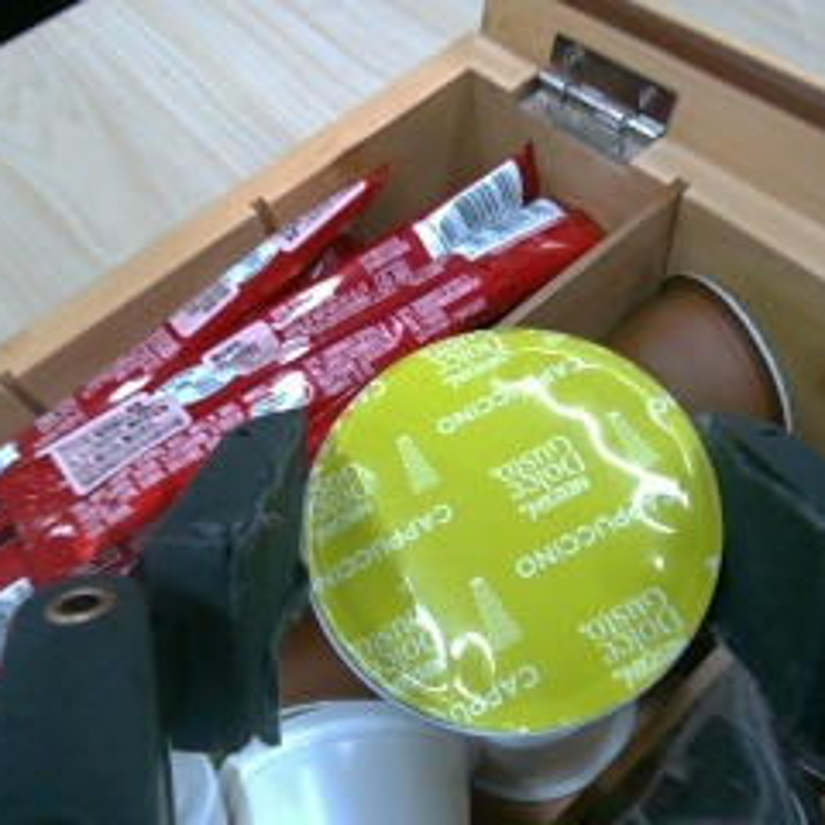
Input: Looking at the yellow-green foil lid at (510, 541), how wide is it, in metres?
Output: 0.049
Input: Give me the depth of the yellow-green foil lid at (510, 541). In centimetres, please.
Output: 8.8
